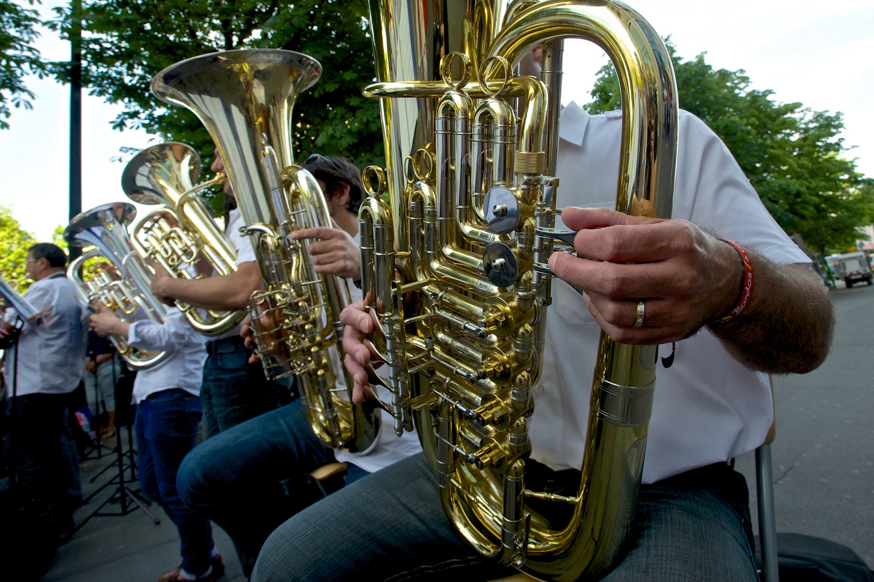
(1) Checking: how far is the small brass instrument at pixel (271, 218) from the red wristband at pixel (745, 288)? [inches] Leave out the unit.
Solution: 35.5
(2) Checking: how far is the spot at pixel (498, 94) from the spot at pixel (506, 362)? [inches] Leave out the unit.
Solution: 10.8
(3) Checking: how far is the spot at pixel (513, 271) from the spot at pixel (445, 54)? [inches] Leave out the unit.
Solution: 11.8
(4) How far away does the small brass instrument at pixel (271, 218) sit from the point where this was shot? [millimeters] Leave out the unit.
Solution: 1296
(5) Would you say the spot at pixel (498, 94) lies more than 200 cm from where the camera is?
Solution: no
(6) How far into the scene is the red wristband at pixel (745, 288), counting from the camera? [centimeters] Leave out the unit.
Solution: 63.5
